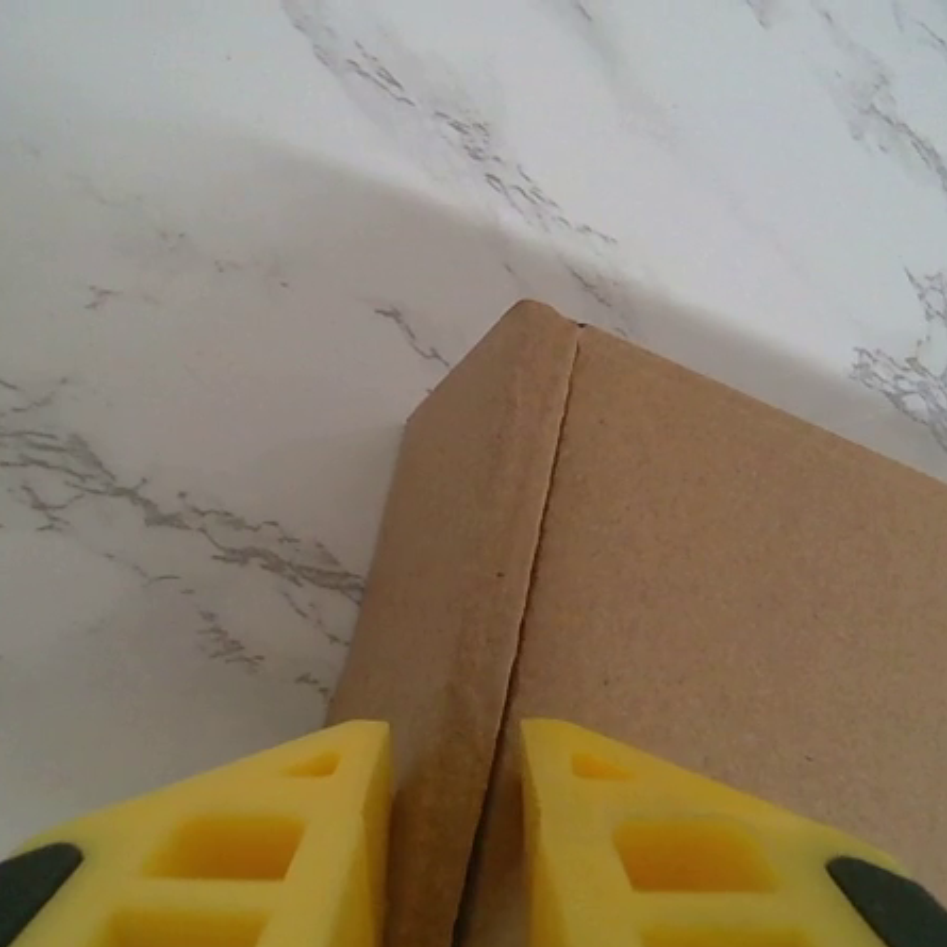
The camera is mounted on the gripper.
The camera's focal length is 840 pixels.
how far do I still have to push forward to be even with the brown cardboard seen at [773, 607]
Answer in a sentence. The remaining forward travel before the fingers are even with the brown cardboard seen at [773, 607] is 2.5 centimeters.
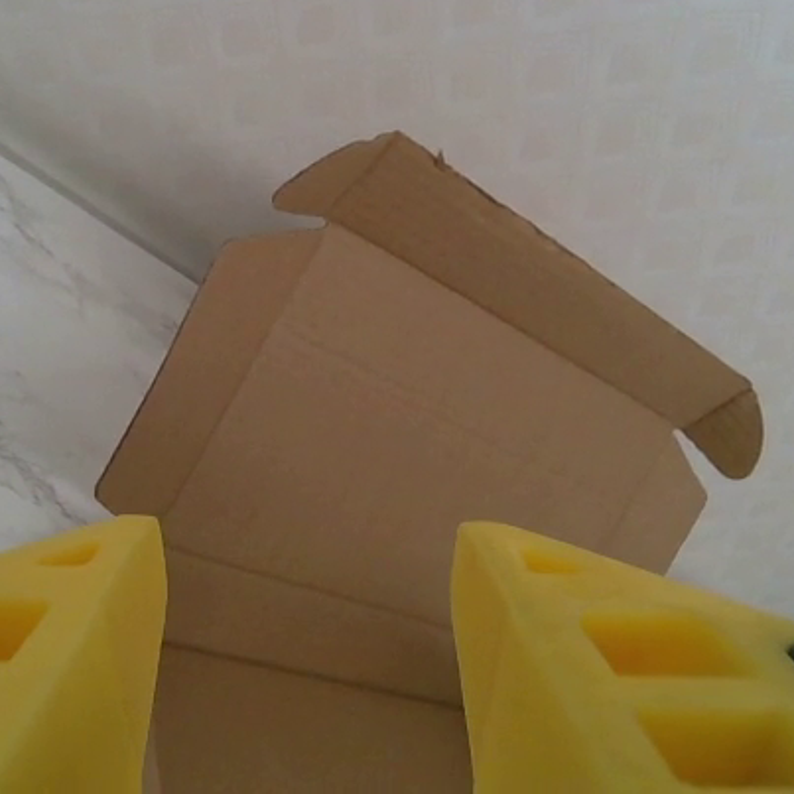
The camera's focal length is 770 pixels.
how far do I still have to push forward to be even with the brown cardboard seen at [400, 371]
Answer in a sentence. The remaining forward travel before the fingers are even with the brown cardboard seen at [400, 371] is 23.1 centimeters.
